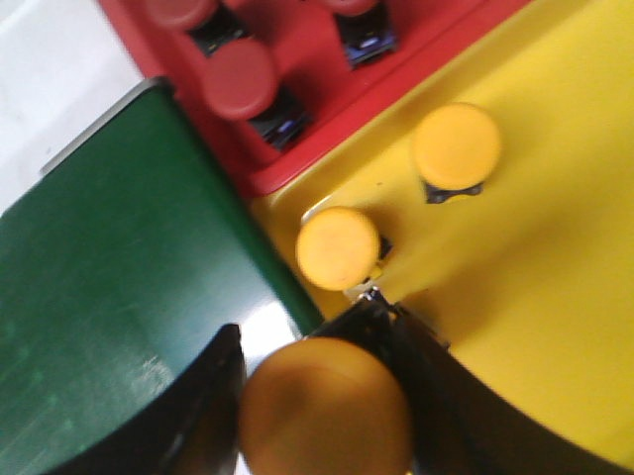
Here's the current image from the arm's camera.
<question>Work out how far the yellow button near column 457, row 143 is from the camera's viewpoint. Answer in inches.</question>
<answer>The camera is 8.5in from the yellow button near column 457, row 143.</answer>
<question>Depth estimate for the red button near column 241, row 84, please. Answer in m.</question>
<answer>I'd say 0.231m.</answer>
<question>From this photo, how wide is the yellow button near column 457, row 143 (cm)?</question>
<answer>It's about 3.7cm across.</answer>
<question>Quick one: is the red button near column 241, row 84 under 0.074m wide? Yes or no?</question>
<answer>Yes.</answer>
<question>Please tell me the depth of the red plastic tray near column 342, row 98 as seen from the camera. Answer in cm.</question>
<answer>Roughly 30.0cm from the viewpoint.</answer>
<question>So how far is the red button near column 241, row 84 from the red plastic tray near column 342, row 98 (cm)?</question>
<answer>About 8.7cm apart.</answer>
